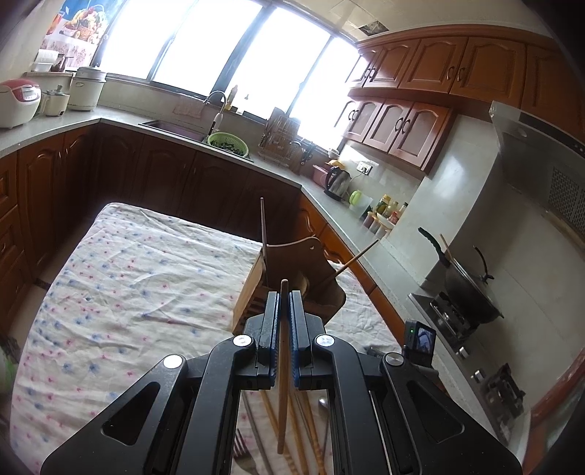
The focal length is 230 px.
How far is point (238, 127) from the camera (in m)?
1.642
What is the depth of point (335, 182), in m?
1.587
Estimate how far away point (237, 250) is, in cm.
55.2
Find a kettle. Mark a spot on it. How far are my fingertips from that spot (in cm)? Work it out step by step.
Where the fingertips would meet: pixel (281, 298), depth ≈ 13.1 cm
Kettle: pixel (338, 178), depth ≈ 157.8 cm
Ahead = object depth - fingertip depth = 157.8 - 13.1 = 144.7 cm
Right of the fingertips ≈ 41.7 cm
Down from the fingertips ≈ -48.2 cm
Distance = sqrt(ahead^2 + right^2 + down^2) = sqrt(144.7^2 + 41.7^2 + (-48.2)^2) = 158.1 cm
